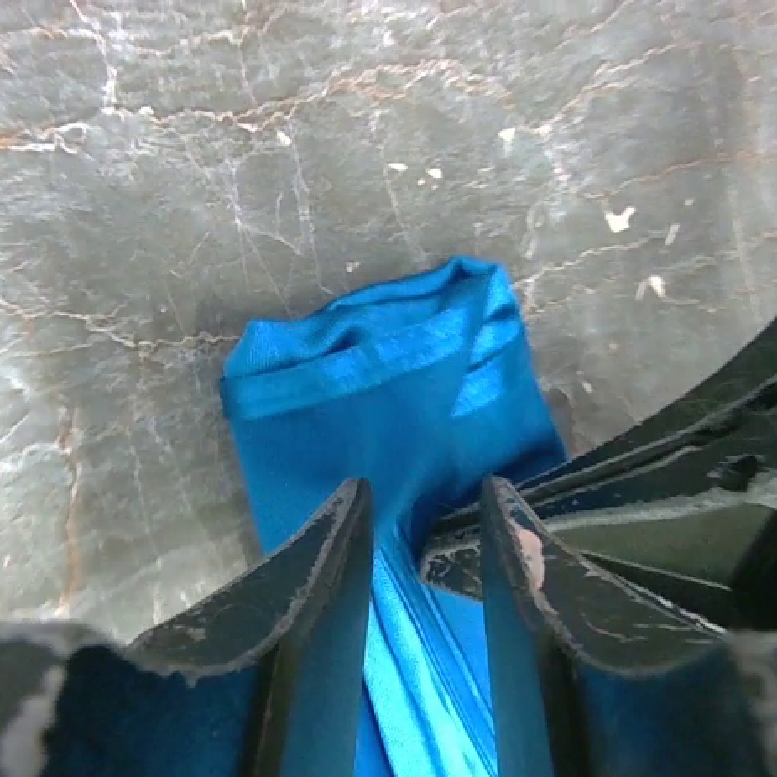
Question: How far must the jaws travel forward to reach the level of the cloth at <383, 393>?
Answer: ~22 mm.

